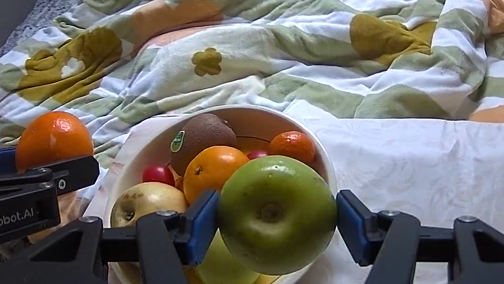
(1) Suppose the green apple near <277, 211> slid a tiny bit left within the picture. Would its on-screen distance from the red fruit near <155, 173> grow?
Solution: No
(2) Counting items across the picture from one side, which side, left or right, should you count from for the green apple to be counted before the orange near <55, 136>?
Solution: Right
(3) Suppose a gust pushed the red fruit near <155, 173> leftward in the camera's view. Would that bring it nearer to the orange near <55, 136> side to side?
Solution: Yes
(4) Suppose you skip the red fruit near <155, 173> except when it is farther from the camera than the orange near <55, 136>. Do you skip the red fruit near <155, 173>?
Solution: No
